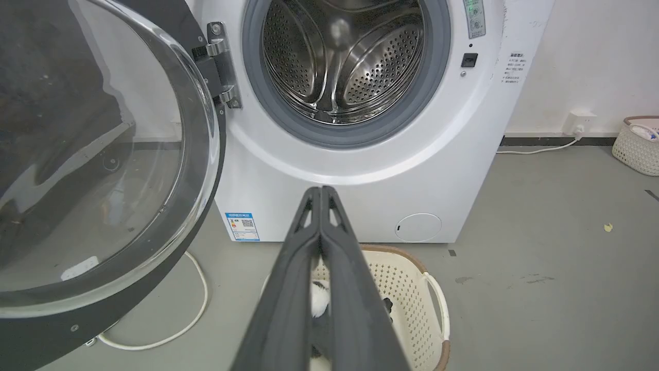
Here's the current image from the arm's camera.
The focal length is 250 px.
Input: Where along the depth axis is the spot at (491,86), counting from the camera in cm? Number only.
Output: 40.1
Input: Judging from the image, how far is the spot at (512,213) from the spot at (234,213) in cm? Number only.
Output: 81.5
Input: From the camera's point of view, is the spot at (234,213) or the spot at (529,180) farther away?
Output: spot at (529,180)
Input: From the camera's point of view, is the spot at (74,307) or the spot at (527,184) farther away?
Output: spot at (527,184)
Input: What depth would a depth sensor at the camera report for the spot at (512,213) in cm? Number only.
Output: 76.2
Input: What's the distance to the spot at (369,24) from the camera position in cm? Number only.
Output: 66.1
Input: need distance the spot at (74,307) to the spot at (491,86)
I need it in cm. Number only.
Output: 58.3
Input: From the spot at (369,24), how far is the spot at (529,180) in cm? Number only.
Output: 77.1
